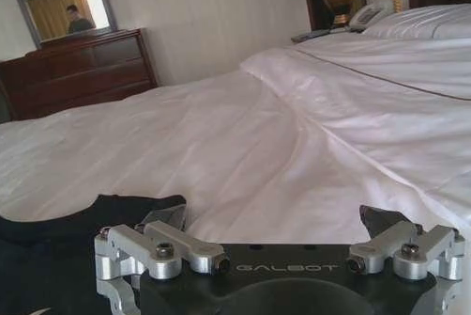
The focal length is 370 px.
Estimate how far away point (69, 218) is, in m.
0.55
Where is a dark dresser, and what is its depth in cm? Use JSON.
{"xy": [95, 69], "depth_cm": 291.7}
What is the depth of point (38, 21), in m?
3.12
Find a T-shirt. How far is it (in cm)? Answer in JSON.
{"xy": [30, 298], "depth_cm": 42.1}
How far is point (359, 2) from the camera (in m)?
2.47
